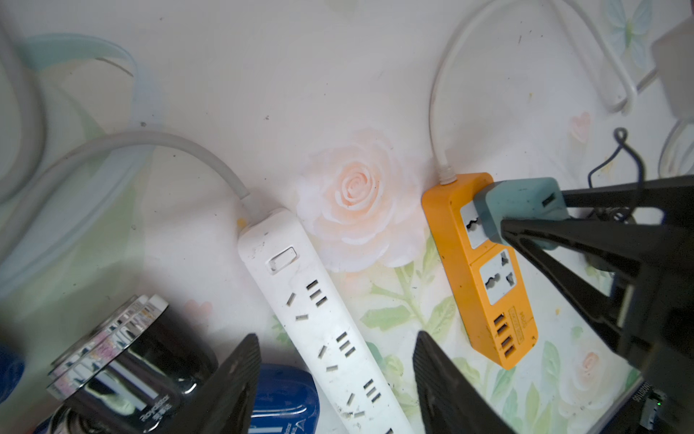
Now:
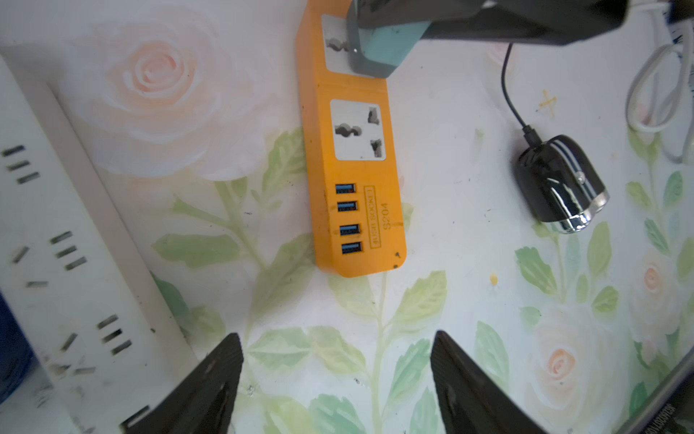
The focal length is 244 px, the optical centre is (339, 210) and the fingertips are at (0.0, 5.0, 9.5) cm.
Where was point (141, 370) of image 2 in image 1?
[387, 409]
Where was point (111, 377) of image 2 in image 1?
[373, 415]
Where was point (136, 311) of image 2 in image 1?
[380, 375]
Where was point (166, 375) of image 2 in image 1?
[398, 410]
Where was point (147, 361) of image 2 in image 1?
[389, 403]
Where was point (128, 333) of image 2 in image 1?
[378, 388]
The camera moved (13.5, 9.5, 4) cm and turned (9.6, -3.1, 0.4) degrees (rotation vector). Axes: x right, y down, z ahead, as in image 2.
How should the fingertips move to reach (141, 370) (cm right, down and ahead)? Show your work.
Same point in image 1: (387, 409)
Lens distortion: small
With the camera's turn undone = (387, 409) rotated by (-9.6, 3.1, -0.4) degrees = (413, 492)
Parallax in x = 413 - 141 = 272 px
Pixels from centre = 413 - 339 = 74 px
Depth = (focal length * move right - pixels from centre * move ahead) / parallax = (244 * 13.5 - 74 * 4) / 272 = (3294 - 296) / 272 = 2998 / 272 = 11.0 cm
Right of the camera ~ -9.0 cm
Down from the camera ~ 6.8 cm
Offset = (right, down, depth) - fingertips = (-9.0, 6.8, 11.0) - (0.0, 5.0, 9.5) = (-9.0, 1.8, 1.5) cm
Between the fingers? no
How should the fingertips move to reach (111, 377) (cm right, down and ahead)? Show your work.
Same point in image 1: (373, 415)
Lens distortion: small
With the camera's turn undone = (373, 415) rotated by (-9.6, 3.1, -0.4) degrees = (396, 500)
Parallax in x = 396 - 111 = 285 px
Pixels from centre = 396 - 339 = 57 px
Depth = (focal length * move right - pixels from centre * move ahead) / parallax = (244 * 13.5 - 57 * 4) / 285 = (3294 - 228) / 285 = 3066 / 285 = 10.8 cm
Right of the camera ~ -10.1 cm
Down from the camera ~ 7.0 cm
Offset = (right, down, depth) - fingertips = (-10.1, 7.0, 10.8) - (0.0, 5.0, 9.5) = (-10.1, 2.0, 1.3) cm
Between the fingers? no
